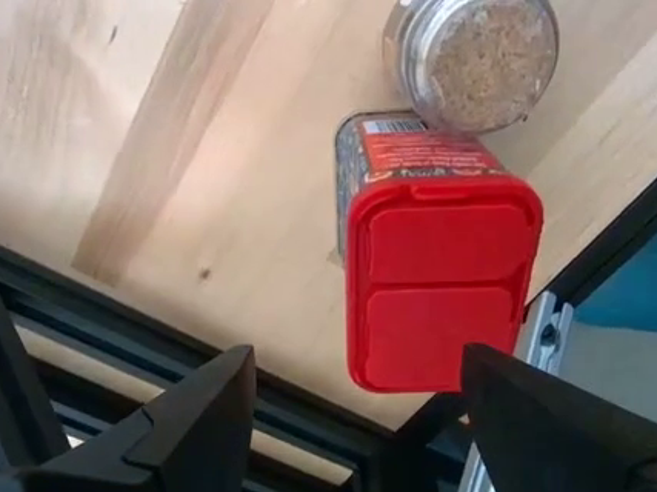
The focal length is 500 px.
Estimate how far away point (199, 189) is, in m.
0.201
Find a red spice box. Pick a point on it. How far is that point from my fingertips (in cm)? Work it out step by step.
Where the fingertips would meet: pixel (351, 368), depth ≈ 11.0 cm
Red spice box: pixel (440, 214), depth ≈ 11.7 cm
Forward = object depth - fingertip depth = 11.7 - 11.0 = 0.7 cm
Right of the fingertips ≈ 2.2 cm
Down from the fingertips ≈ -3.5 cm
Total distance = √(forward² + right² + down²) = √(0.7² + 2.2² + (-3.5)²) = 4.2 cm
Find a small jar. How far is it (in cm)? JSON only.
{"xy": [471, 48], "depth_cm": 12.0}
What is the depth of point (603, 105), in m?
0.183
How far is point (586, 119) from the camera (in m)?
0.185
